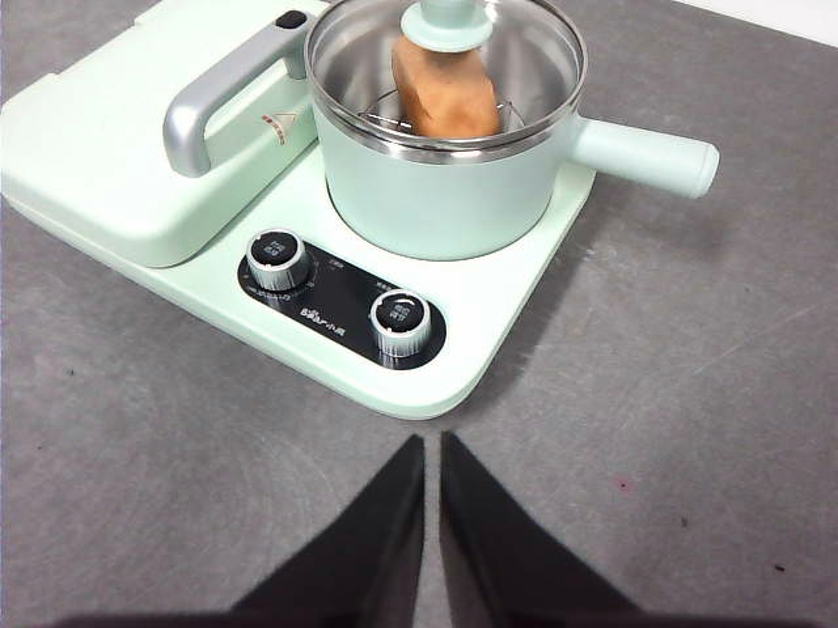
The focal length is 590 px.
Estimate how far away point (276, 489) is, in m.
0.340
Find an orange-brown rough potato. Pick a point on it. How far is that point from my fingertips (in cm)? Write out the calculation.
Where the fingertips would meet: pixel (434, 453), depth ≈ 12.3 cm
Orange-brown rough potato: pixel (445, 89), depth ≈ 33.3 cm
Ahead = object depth - fingertip depth = 33.3 - 12.3 = 21.0 cm
Right of the fingertips ≈ 0.8 cm
Down from the fingertips ≈ -15.5 cm
Straight-line distance = √(ahead² + right² + down²) = √(21.0² + 0.8² + (-15.5)²) = 26.1 cm
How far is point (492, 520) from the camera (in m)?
0.086
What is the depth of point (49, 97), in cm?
39.3
